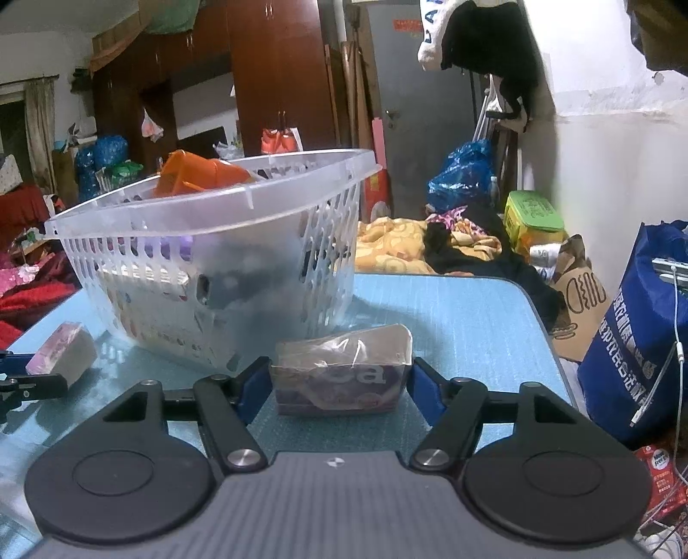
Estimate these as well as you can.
pkt (x, y): <341, 372>
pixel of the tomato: Not visible
